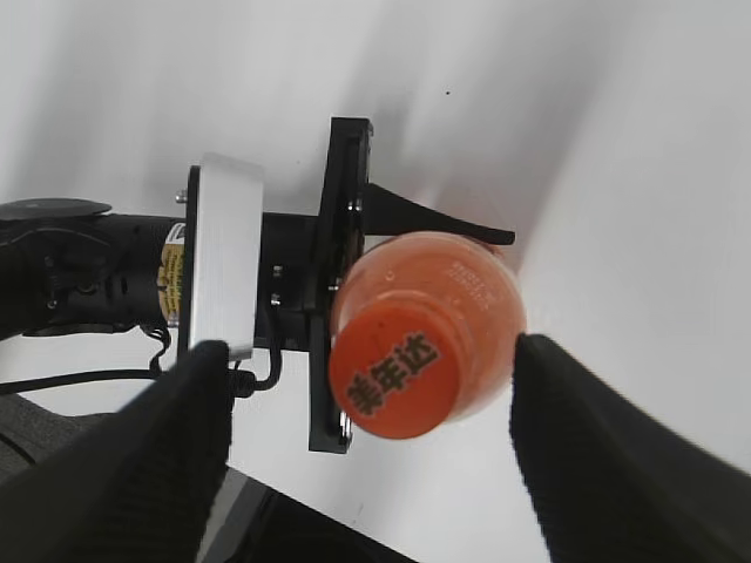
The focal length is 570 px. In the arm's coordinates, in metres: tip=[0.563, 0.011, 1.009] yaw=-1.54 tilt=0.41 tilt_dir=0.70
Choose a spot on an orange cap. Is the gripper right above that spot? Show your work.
Orange cap: at (394, 375)
Spot straight below the gripper: (373, 379)
Offset right in the image ≈ 0.005 m
Offset up in the image ≈ 0.001 m
Image right, in the arm's axes = (cos(yaw), sin(yaw)) = (cos(-1.54), sin(-1.54)) = (0.031, -1.000)
Image up, in the arm's axes = (-sin(yaw), cos(yaw)) = (1.000, 0.031)
Move = offset right × image right + offset up × image up = 0.005 × (0.031, -1.000) + 0.001 × (1.000, 0.031) = (0.001, -0.005) m
Target = tip + move = (0.563, 0.011) + (0.001, -0.005) = (0.564, 0.006) m
Length of the move = √(0.001² + (-0.005)²) = 0.005 m
Lined up (within 0.02 m)? 0.005 < 0.02, so yes
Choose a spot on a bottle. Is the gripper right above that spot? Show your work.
Bottle: at (428, 321)
Spot straight below the gripper: (373, 379)
Offset right in the image ≈ 0.011 m
Offset up in the image ≈ 0.012 m
Image right, in the arm's axes = (cos(yaw), sin(yaw)) = (cos(-1.54), sin(-1.54)) = (0.031, -1.000)
Image up, in the arm's axes = (-sin(yaw), cos(yaw)) = (1.000, 0.031)
Move = offset right × image right + offset up × image up = 0.011 × (0.031, -1.000) + 0.012 × (1.000, 0.031) = (0.012, -0.011) m
Target = tip + move = (0.563, 0.011) + (0.012, -0.011) = (0.575, 0.000) m
Length of the move = √(0.012² + (-0.011)²) = 0.016 m
Lined up (within 0.02 m)? 0.016 < 0.02, so yes
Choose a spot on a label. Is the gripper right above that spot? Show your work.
Label: at (170, 270)
Spot straight below the gripper: (373, 379)
Offset right in the image ≈ -0.125 m
Offset up in the image ≈ 0.006 m
Image right, in the arm's axes = (cos(yaw), sin(yaw)) = (cos(-1.54), sin(-1.54)) = (0.031, -1.000)
Image up, in the arm's axes = (-sin(yaw), cos(yaw)) = (1.000, 0.031)
Move = offset right × image right + offset up × image up = -0.125 × (0.031, -1.000) + 0.006 × (1.000, 0.031) = (0.002, 0.125) m
Target = tip + move = (0.563, 0.011) + (0.002, 0.125) = (0.565, 0.136) m
Length of the move = √(0.002² + 0.125²) = 0.125 m
Lined up (within 0.02 m)? 0.125 ≥ 0.02, so no
